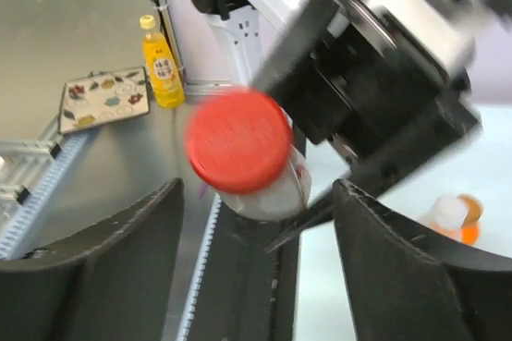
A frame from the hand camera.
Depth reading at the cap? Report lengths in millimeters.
131 millimeters.

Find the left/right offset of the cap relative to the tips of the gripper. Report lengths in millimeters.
7 millimeters left.

